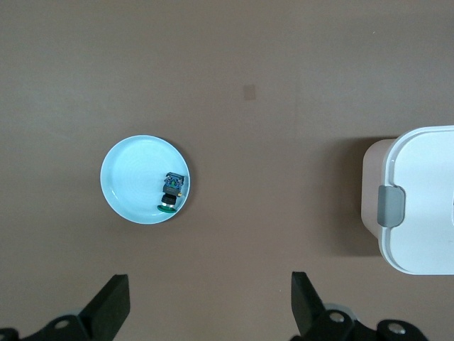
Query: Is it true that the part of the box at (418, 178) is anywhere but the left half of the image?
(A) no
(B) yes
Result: (B)
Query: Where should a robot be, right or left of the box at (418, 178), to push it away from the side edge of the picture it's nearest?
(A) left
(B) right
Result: (B)
